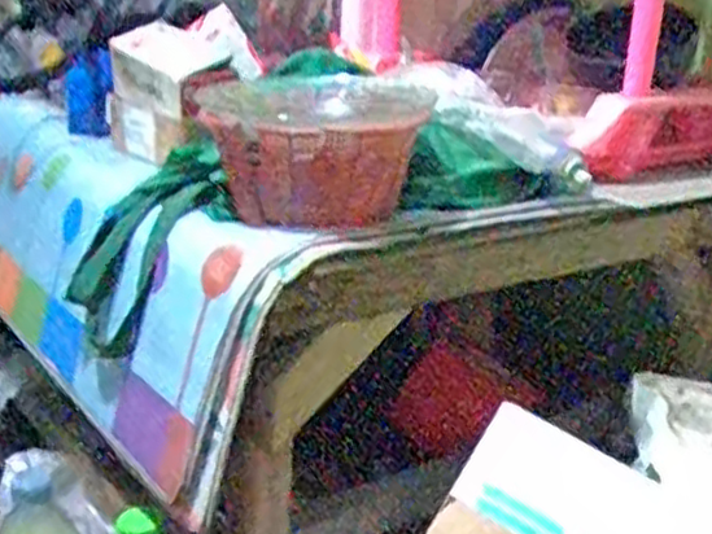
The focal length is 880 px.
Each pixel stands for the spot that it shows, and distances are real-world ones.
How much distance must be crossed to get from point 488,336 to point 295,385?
245mm

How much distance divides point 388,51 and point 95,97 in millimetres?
396

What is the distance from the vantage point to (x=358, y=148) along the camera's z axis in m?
0.693

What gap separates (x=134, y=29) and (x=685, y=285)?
69.2 cm

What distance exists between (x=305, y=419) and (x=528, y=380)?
0.305 m

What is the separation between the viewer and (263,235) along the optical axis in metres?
0.714

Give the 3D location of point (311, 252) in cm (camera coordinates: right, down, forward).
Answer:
(-3.5, -1.2, 70.1)

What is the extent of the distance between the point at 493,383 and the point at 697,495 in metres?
0.257

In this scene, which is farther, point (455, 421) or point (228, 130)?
point (455, 421)

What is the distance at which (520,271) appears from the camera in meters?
0.881

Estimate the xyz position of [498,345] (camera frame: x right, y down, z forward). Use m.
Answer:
(0.148, 0.081, 0.914)

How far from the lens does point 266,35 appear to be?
48.95 inches

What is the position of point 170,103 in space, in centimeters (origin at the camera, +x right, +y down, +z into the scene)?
(-20.6, -18.2, 98.4)

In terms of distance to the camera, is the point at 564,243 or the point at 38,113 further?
the point at 38,113

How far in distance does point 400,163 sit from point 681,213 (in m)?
0.399

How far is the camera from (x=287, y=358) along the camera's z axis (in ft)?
2.374

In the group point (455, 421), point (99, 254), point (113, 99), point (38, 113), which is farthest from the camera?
point (38, 113)

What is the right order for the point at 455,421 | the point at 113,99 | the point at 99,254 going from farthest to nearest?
the point at 113,99
the point at 455,421
the point at 99,254

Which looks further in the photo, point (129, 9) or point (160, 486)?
point (129, 9)

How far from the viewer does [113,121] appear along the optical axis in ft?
3.327

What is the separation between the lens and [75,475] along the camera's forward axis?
1.067m

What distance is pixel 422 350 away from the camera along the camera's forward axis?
2.742 ft

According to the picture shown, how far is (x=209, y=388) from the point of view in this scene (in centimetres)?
72.2
